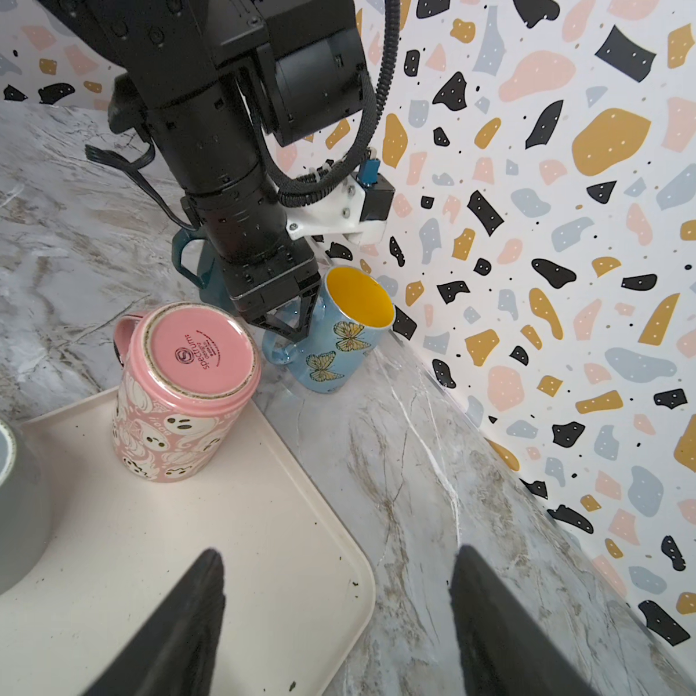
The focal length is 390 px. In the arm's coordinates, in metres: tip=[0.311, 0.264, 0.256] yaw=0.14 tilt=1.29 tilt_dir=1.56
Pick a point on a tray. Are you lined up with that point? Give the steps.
Tray: pixel (152, 543)
Where the gripper would land if it went straight down: (159, 693)
Gap right in the picture ~ -0.029 m
Gap up in the picture ~ 0.079 m
Picture right, in the arm's axes = (cos(yaw), sin(yaw)) = (cos(0.14), sin(0.14)) = (0.990, 0.140)
Picture up, in the arm's axes = (-sin(yaw), cos(yaw)) = (-0.140, 0.990)
Move = gap right * picture right + gap up * picture up = -0.029 * (0.990, 0.140) + 0.079 * (-0.140, 0.990) = (-0.040, 0.074) m
Target = tip + move = (0.311, 0.264) + (-0.040, 0.074) = (0.271, 0.338) m
Length of the move = sqrt((-0.040)**2 + 0.074**2) = 0.084 m
Lined up (within 0.02 m)? 0.084 >= 0.02, so no
